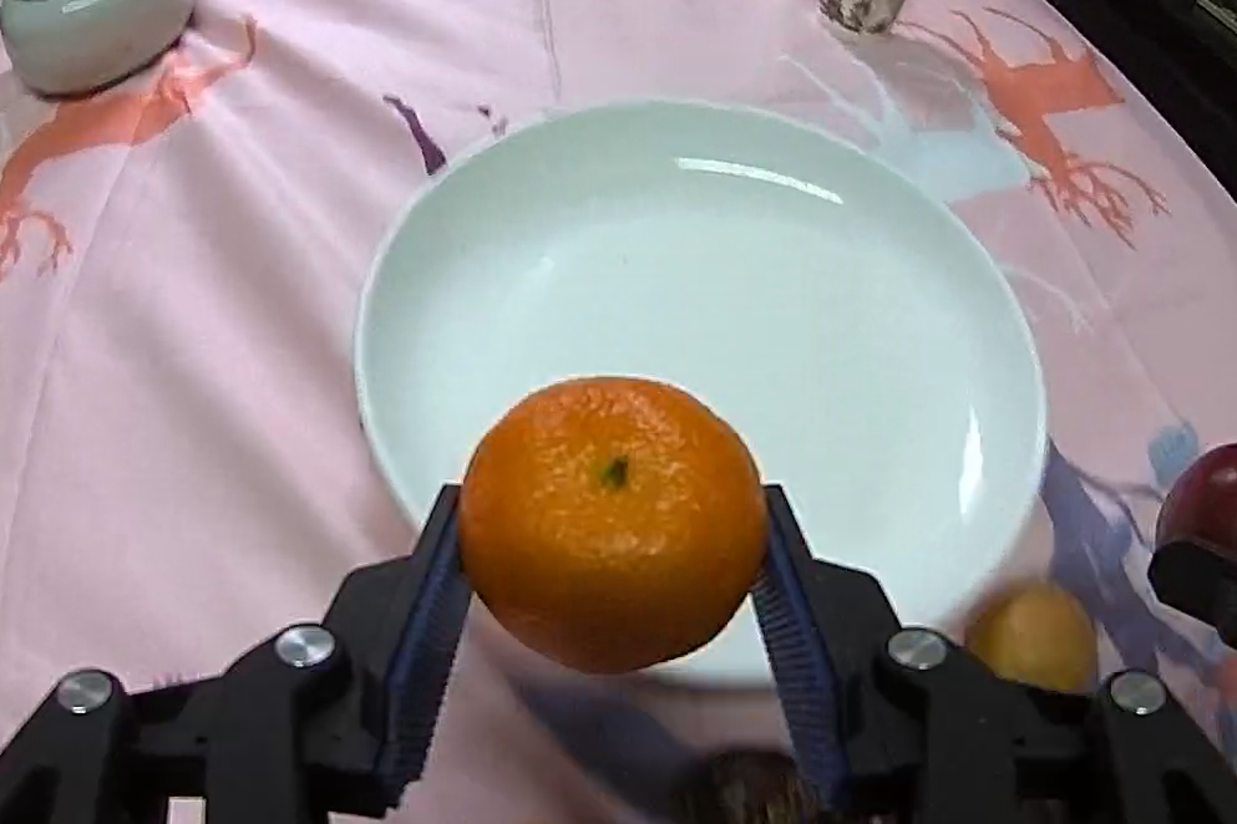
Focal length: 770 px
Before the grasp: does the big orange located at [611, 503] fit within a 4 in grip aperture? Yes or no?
yes
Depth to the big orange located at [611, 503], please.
That's 9.2 cm.
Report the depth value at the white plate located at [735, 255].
The depth is 32.4 cm.
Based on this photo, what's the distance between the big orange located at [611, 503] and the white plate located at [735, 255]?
Best guess: 24.3 cm.
